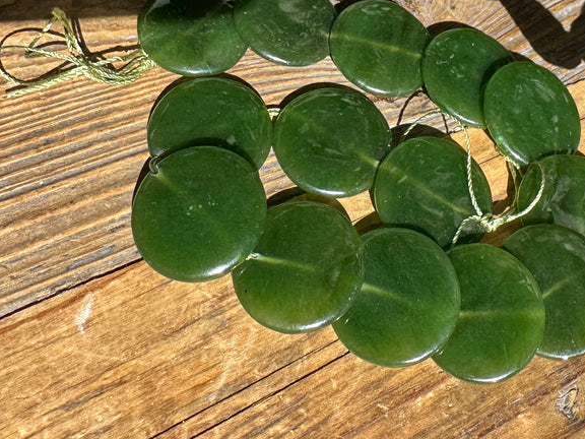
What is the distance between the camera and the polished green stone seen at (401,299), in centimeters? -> 27.7
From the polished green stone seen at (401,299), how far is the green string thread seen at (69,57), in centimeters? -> 10.4
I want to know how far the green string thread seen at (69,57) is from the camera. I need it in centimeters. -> 28.8
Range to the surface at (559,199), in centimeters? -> 29.5
